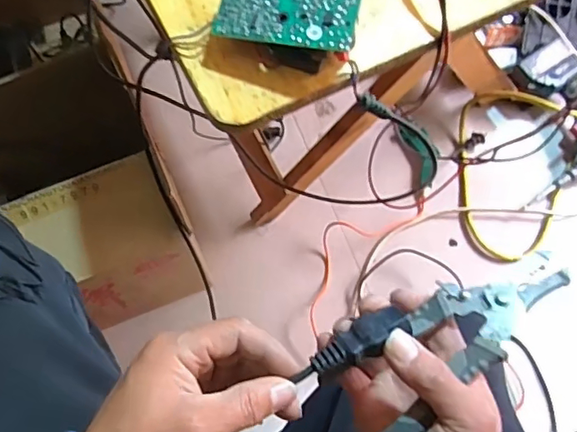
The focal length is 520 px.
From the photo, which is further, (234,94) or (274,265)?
(274,265)

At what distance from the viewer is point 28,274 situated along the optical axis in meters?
0.364

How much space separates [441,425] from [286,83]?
0.834ft

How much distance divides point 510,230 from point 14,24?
3.189 feet

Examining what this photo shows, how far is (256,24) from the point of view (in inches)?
14.72

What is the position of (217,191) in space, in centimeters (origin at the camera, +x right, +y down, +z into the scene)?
(-13.5, -4.2, 94.7)

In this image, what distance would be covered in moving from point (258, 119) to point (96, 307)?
50.6 centimetres

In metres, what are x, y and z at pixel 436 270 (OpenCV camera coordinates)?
(0.235, 0.091, 0.861)

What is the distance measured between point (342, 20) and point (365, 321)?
0.202 meters

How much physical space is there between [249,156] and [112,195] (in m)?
0.289

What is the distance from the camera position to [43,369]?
34.6cm

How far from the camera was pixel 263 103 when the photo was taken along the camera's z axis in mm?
386

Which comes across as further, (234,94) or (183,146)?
(183,146)

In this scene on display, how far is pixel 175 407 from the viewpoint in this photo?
0.270m

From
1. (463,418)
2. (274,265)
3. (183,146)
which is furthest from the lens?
(183,146)

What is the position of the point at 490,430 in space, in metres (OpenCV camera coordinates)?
(0.112, 0.121, 0.295)

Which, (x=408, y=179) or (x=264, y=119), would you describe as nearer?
(x=264, y=119)

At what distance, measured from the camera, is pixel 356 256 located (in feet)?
2.995

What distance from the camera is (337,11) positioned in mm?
365

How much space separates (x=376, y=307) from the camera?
1.083ft

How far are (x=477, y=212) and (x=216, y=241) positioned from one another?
46.0 centimetres

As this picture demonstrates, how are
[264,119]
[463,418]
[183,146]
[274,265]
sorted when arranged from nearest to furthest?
[463,418], [264,119], [274,265], [183,146]

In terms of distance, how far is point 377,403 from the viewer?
0.350m
